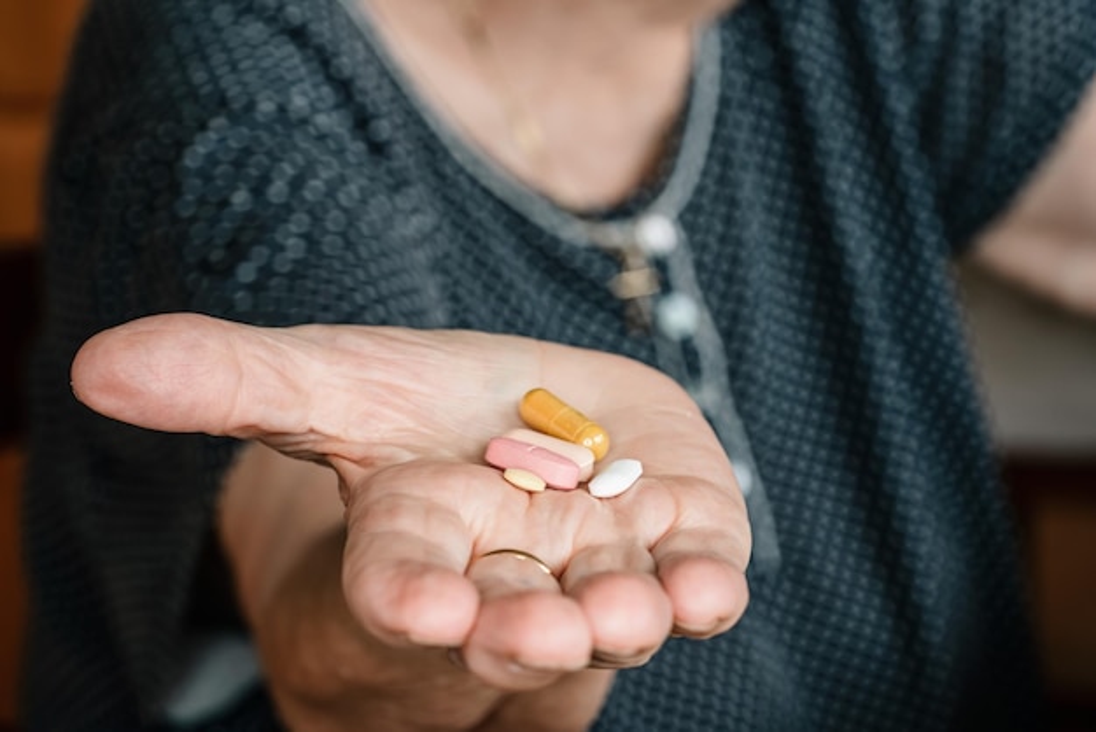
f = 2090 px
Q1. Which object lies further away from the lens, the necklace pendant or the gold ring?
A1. The necklace pendant.

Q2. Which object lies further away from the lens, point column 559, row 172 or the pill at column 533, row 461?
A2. Point column 559, row 172.

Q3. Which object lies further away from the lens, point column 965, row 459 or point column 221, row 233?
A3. Point column 965, row 459.

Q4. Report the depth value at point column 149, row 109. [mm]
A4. 527 millimetres.

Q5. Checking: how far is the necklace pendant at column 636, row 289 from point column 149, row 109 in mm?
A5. 161 millimetres.

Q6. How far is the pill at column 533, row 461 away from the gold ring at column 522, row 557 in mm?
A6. 32 millimetres.

